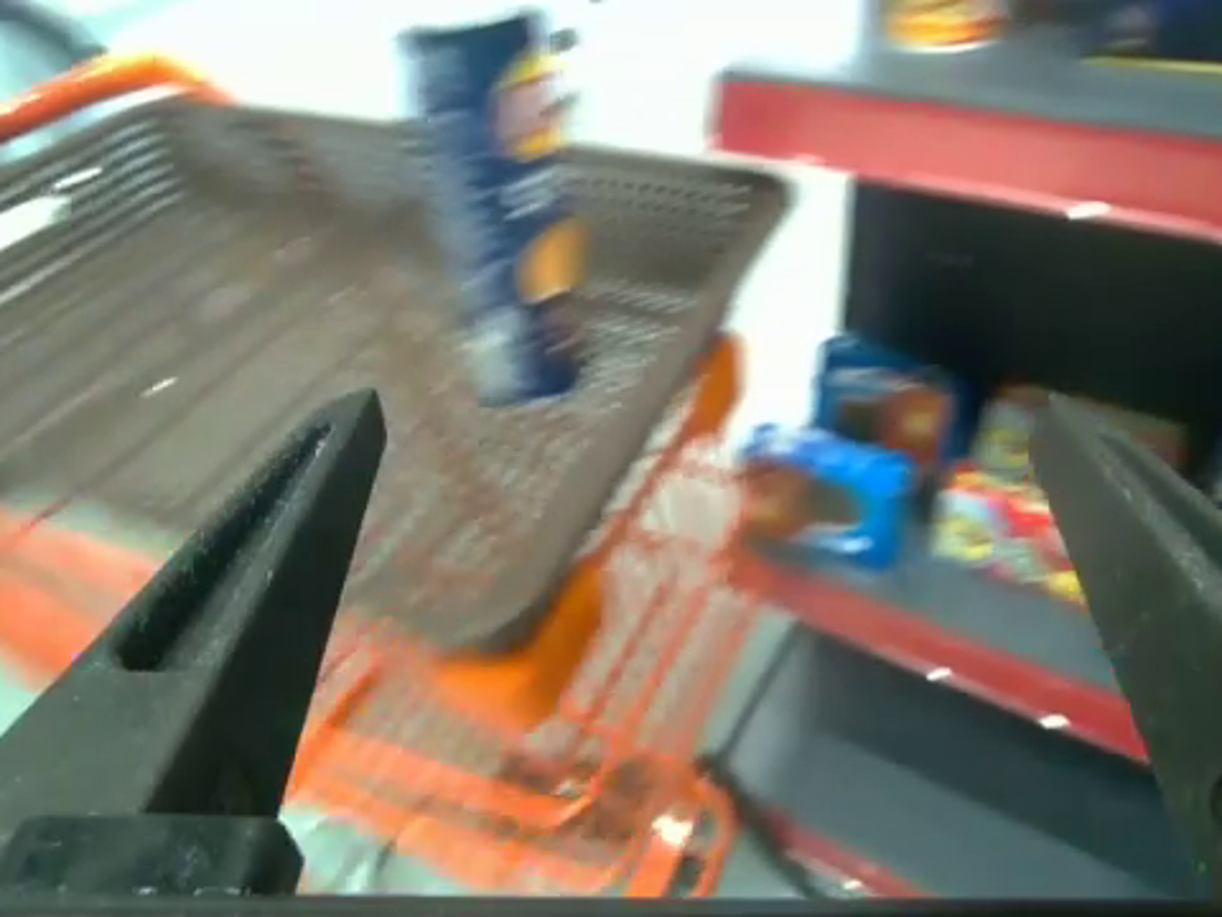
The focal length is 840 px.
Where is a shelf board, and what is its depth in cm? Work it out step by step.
Pixel: (955, 625)
Edges: (932, 678), (977, 575)
Apparent span = sqrt((977 - 932)**2 + (678 - 575)**2) = 112 px
True span ~ 9.5 cm
Distance from the camera = focal length * true span / apparent span = 840 * 9.5 / 112 = 71.2 cm
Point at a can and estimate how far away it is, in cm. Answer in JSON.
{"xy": [479, 62], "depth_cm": 34.4}
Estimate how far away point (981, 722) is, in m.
1.081
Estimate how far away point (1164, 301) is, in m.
0.635
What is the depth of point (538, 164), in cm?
38.7
